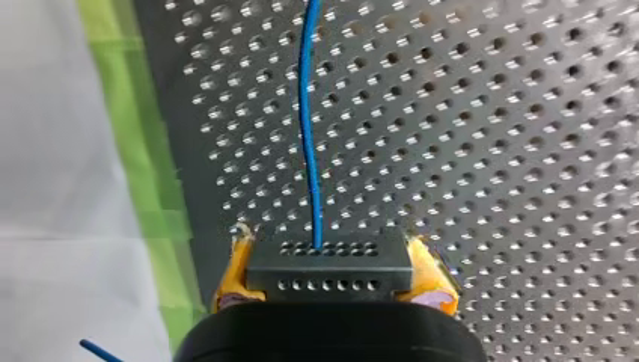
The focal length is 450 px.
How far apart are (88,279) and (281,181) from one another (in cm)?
21.6

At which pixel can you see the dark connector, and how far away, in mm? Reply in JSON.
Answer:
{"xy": [329, 260], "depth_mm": 109}

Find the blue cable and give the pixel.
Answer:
(306, 128)

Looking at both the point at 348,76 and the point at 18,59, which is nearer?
the point at 348,76

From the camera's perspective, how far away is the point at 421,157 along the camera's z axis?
0.966 feet

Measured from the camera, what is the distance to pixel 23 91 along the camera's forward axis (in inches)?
13.44

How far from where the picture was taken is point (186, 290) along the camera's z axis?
15.07 inches

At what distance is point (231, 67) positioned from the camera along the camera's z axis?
0.294m

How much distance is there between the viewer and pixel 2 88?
1.132 feet

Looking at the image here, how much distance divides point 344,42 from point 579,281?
0.223 meters

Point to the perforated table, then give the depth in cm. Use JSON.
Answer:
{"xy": [490, 150], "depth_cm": 28.4}

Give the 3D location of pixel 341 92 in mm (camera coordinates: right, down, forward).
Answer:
(13, -64, 287)

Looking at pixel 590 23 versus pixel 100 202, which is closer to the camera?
pixel 590 23

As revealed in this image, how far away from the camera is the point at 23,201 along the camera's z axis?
0.391 meters

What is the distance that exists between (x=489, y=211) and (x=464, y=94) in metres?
0.081

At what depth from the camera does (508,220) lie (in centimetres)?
30.1

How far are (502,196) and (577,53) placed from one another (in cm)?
9.4

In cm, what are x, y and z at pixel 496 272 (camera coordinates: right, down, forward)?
(12.2, 5.5, 31.8)

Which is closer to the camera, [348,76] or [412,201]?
[348,76]

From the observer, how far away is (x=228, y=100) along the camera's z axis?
0.999 ft
